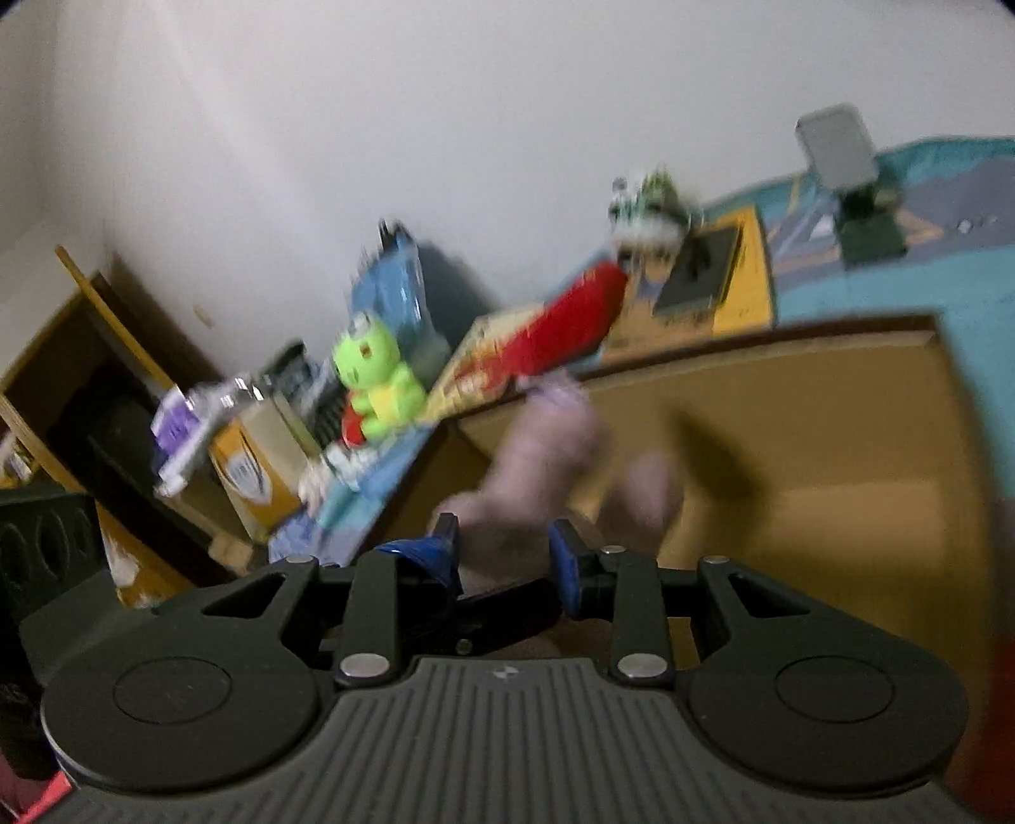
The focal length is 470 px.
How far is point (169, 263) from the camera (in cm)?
117.6
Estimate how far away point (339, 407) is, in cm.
86.9
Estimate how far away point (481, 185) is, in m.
0.615
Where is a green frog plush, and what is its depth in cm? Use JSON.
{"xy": [386, 393], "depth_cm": 65.1}
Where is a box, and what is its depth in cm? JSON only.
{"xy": [262, 453], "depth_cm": 69.3}
